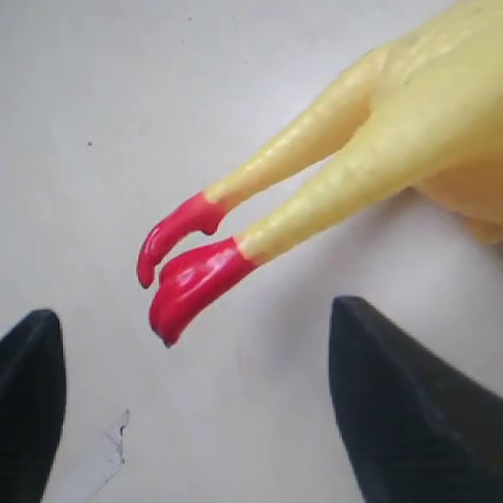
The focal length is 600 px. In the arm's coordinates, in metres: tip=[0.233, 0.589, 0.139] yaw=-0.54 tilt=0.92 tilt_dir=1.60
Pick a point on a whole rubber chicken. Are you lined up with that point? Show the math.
Whole rubber chicken: pixel (446, 115)
Spot straight below the gripper: (400, 391)
Gap right in the picture ≈ 0.045 m
Gap up in the picture ≈ 0.064 m
Picture right, in the arm's axes = (cos(yaw), sin(yaw)) = (cos(-0.54), sin(-0.54)) = (0.858, -0.514)
Picture up, in the arm's axes = (-sin(yaw), cos(yaw)) = (0.514, 0.858)
Move = gap right * picture right + gap up * picture up = 0.045 * (0.858, -0.514) + 0.064 * (0.514, 0.858) = (0.072, 0.032) m
Goal = tip + move = (0.233, 0.589) + (0.072, 0.032) = (0.305, 0.621) m
Distance to move = sqrt(0.072^2 + 0.032^2) = 0.079 m
Lined up (within 0.02 m)? 0.079 >= 0.02, so no
